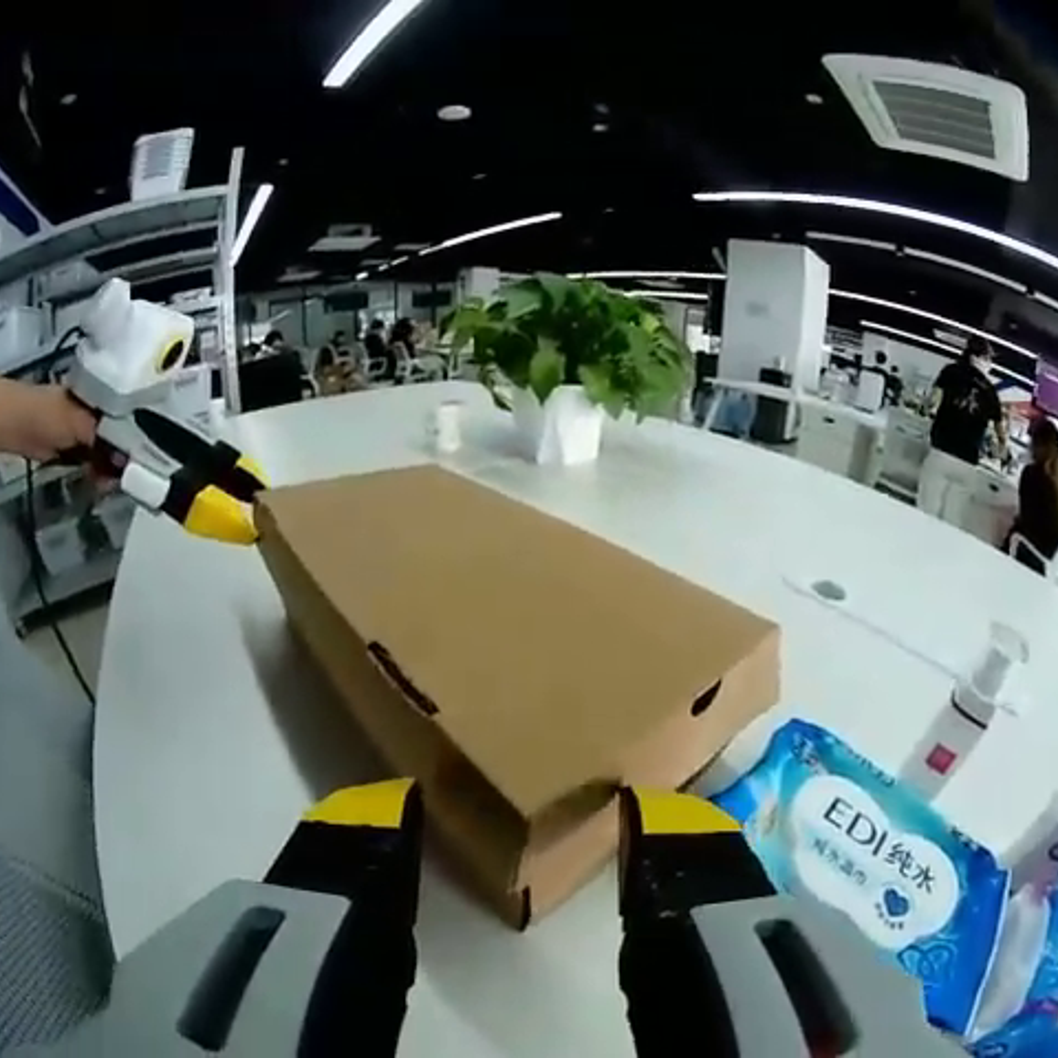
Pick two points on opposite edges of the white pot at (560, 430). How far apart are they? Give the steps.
Real size ~ 13.5 cm
Opposite edges: (516, 425), (602, 425)
Size in pixels = 602 - 516 = 86 px
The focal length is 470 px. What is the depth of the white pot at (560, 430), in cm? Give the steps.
Depth = focal length * real size / size in pixels = 470 * 13.5 / 86 = 73.8 cm
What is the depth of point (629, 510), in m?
0.56
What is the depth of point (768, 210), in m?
3.25
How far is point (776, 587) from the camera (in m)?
0.40
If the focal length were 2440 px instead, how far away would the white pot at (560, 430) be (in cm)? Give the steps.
Depth = focal length * real size / size in pixels = 2440 * 13.5 / 86 = 383.0 cm
